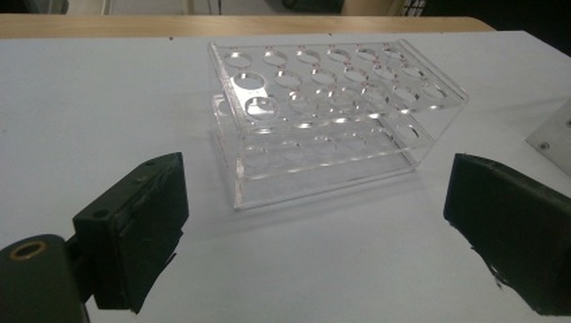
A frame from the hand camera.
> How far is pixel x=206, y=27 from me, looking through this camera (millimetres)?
Maybe 392 millimetres.
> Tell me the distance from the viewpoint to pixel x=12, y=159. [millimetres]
The depth is 190 millimetres.
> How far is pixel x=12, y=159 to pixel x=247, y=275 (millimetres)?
Best guess: 172 millimetres.
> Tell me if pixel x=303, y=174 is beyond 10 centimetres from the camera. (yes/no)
Yes
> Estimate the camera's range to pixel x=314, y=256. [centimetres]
Depth: 18 centimetres.
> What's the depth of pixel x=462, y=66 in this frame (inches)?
It's 15 inches away.
